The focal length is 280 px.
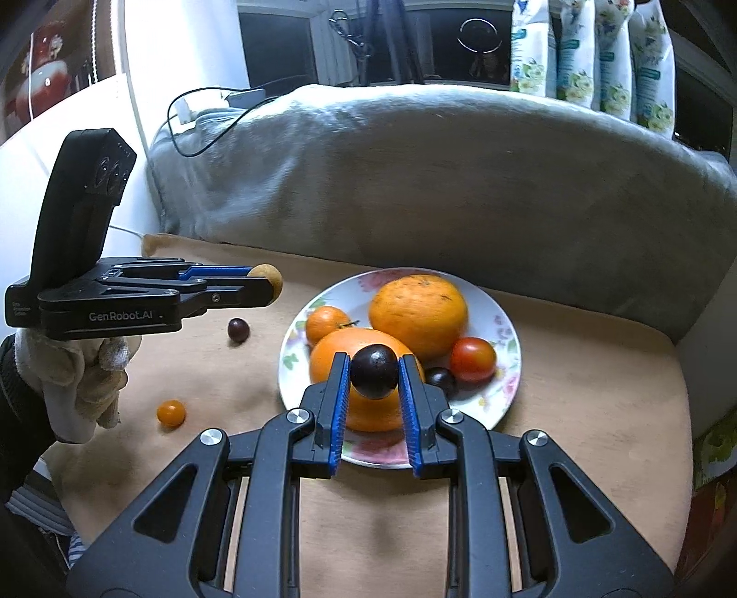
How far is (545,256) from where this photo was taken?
204mm

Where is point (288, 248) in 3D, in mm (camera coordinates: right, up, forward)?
(-94, 50, 315)

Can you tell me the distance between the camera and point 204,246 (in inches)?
15.65

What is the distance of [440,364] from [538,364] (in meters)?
0.083

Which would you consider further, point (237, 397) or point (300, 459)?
point (237, 397)

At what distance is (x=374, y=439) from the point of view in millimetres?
159

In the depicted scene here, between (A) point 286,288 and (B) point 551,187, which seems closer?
(B) point 551,187

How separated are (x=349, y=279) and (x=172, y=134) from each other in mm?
458

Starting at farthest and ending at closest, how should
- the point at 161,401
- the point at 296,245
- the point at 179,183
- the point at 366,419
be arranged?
1. the point at 179,183
2. the point at 296,245
3. the point at 161,401
4. the point at 366,419

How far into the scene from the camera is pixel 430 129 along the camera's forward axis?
0.596 feet

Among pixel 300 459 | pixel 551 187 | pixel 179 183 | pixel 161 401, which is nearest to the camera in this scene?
pixel 300 459

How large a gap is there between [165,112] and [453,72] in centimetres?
87.3

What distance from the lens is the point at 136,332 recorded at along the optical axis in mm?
96

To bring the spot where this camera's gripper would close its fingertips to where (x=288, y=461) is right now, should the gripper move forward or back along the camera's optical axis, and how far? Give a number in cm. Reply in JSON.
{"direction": "back", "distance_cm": 7.2}

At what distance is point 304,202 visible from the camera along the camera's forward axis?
0.851 ft

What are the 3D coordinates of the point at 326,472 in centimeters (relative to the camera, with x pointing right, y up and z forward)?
(-1.1, -4.7, 6.2)

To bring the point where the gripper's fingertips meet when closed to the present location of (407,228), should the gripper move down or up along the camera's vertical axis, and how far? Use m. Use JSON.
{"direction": "up", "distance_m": 0.093}

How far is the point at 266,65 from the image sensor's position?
1.979 feet

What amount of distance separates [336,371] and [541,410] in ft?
0.532

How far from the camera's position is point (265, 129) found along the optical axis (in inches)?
9.50

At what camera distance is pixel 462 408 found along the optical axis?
17.0 centimetres

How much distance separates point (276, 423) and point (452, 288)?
0.162 meters

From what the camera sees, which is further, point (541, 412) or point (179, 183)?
point (179, 183)

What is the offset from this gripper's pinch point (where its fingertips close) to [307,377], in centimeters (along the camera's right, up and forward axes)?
(-4.8, -2.7, 7.2)

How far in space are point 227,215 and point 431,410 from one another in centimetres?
33.6

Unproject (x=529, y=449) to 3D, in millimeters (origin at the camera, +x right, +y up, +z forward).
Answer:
(42, -41, 57)

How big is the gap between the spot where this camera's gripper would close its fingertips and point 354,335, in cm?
4.3
